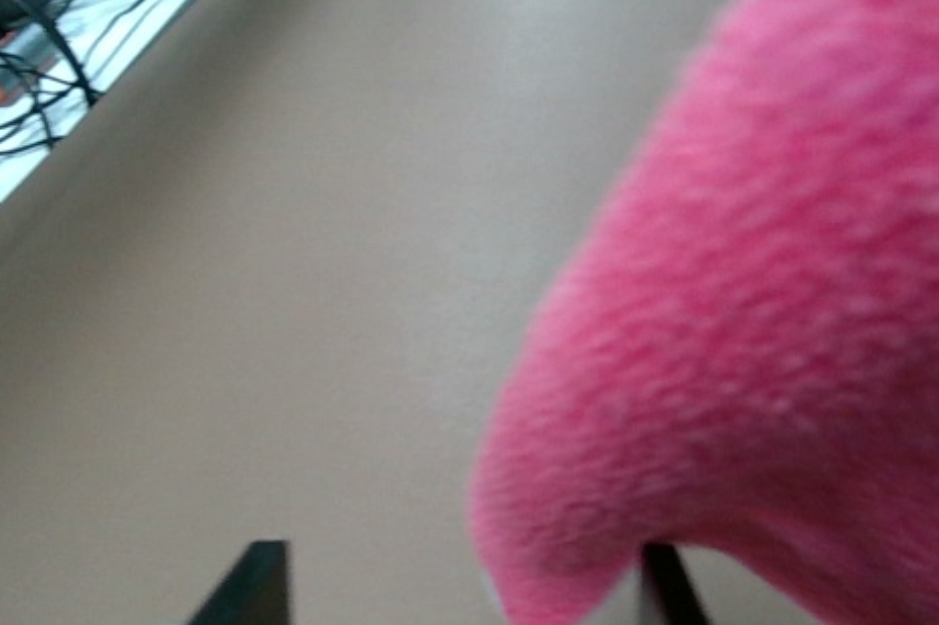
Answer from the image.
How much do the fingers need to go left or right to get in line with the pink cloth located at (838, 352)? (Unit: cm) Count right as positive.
4.2
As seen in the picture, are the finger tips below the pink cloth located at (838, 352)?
yes
